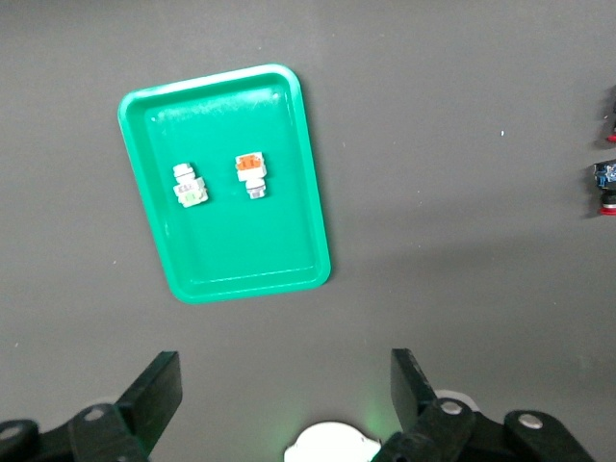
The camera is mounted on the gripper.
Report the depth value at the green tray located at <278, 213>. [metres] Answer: 0.59 m
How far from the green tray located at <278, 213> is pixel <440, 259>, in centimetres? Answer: 27 cm
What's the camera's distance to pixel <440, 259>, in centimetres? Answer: 59 cm
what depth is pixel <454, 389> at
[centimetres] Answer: 66 cm
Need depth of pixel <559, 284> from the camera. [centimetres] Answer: 59 cm
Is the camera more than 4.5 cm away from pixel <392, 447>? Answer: Yes
